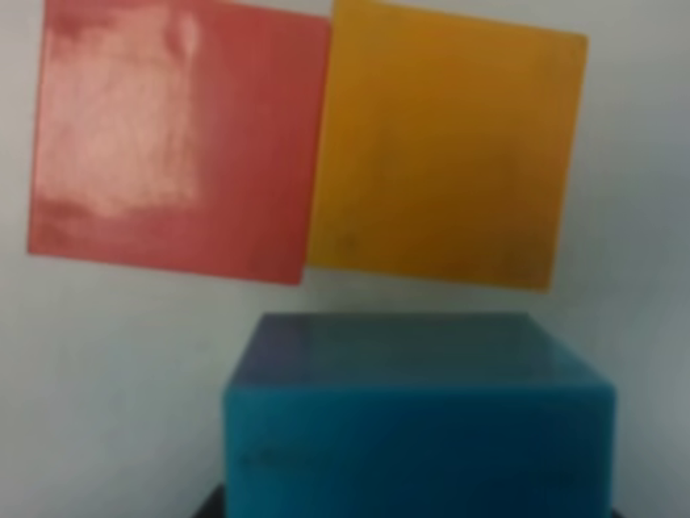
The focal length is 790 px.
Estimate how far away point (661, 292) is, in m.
0.175
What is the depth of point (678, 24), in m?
0.169
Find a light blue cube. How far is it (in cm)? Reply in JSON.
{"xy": [419, 472], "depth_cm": 8.7}
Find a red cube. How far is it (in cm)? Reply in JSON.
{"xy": [178, 140], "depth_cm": 12.0}
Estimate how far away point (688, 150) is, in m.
0.172
